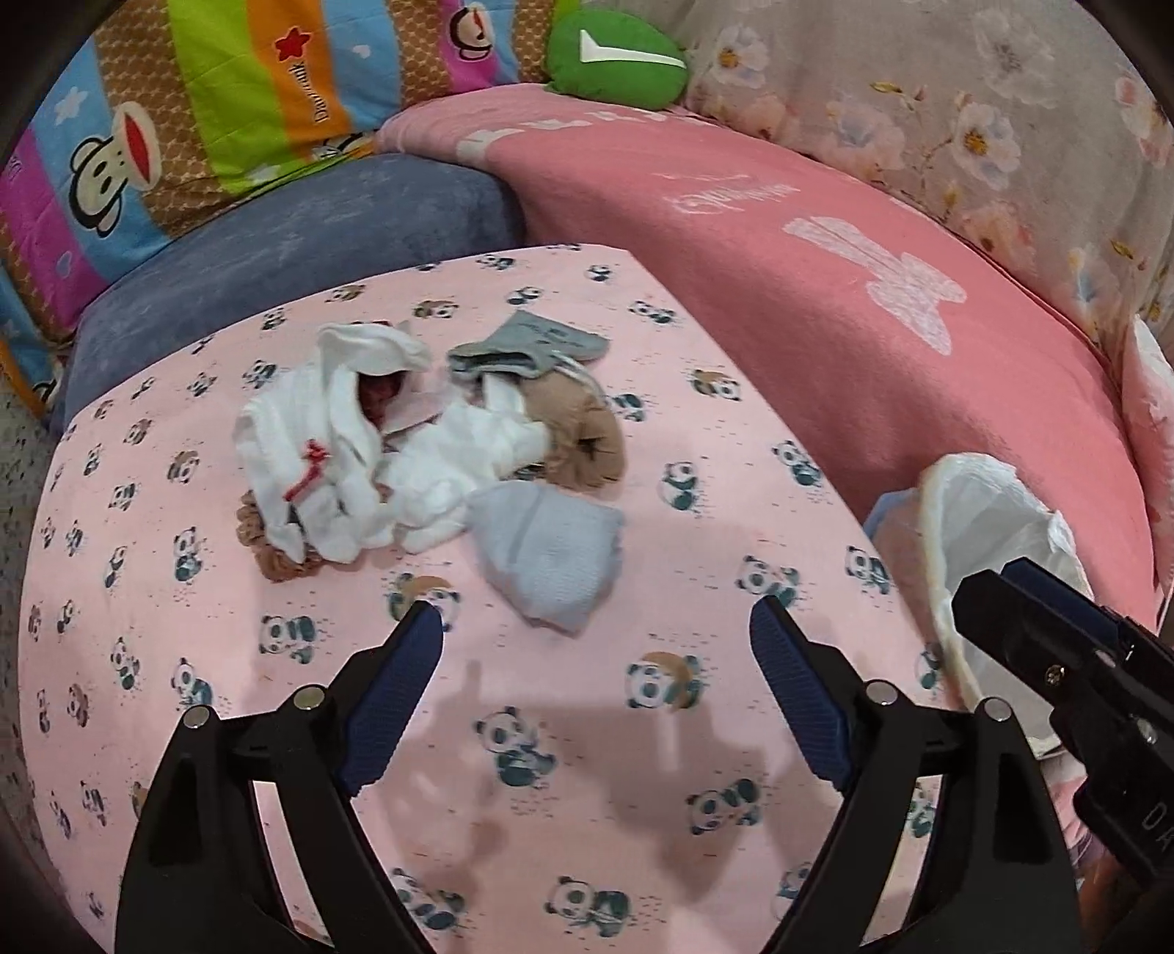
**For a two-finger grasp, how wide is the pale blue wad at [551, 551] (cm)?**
6.6 cm

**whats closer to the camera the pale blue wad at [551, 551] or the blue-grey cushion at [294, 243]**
The pale blue wad

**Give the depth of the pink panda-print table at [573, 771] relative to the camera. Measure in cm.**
15.8 cm

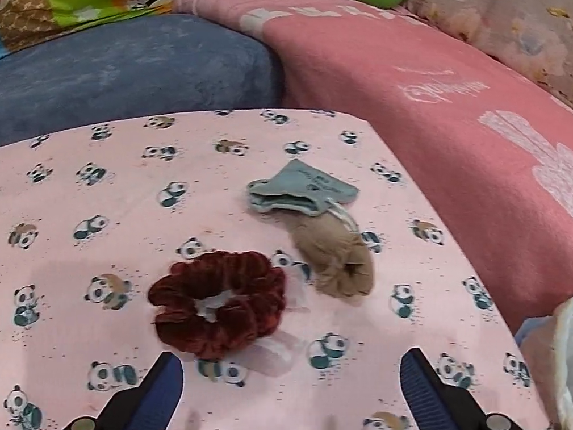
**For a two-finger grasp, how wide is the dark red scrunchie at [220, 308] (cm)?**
8.7 cm

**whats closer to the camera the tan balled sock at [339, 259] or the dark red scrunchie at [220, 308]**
The dark red scrunchie

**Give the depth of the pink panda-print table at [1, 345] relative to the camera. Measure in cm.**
18.4 cm

